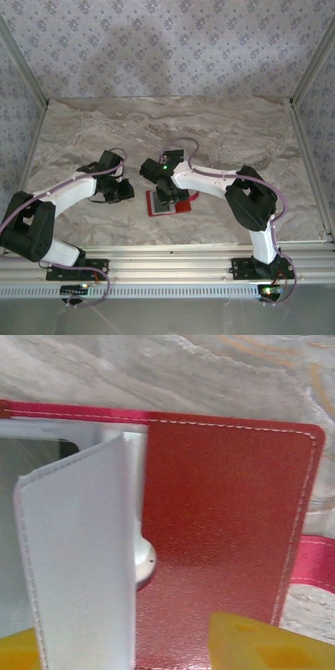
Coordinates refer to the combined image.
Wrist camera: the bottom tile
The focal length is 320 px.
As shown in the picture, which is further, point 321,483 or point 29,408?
point 321,483

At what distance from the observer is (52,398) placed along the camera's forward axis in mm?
97

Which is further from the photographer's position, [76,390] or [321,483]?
[321,483]

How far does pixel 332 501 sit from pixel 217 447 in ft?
0.17

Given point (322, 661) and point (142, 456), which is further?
point (142, 456)

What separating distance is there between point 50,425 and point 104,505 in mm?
32

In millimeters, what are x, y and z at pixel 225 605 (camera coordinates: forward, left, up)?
(125, -23, -40)

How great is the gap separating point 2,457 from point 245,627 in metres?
0.08

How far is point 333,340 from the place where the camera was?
0.351ft

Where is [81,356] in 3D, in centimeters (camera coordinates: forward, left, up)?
(9.5, 2.6, 4.4)

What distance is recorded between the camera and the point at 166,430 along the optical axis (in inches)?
4.01

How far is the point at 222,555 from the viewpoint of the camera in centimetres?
11.8

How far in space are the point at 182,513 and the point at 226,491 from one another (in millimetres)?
17

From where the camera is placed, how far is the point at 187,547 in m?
0.12

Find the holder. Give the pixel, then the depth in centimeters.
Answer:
[224, 534], 11.6 centimeters

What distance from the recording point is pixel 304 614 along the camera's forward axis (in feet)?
0.46

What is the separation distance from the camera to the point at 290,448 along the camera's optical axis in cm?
11.0

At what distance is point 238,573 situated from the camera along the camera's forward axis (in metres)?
0.12
